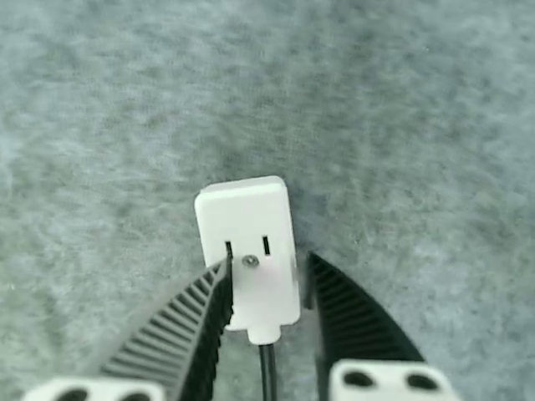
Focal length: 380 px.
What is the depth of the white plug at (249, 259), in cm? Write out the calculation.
Physical span ≈ 5.4 cm
Edge pixels: (238, 180), (262, 344)
Span in the image = √((262 − 238)² + (344 − 180)²) = 166 px
Depth = focal length × physical span ÷ span in the image = 380 × 5.4 ÷ 166 = 12.4 cm
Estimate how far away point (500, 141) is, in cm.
14.1
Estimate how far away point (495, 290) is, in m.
0.150
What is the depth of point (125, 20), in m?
0.123
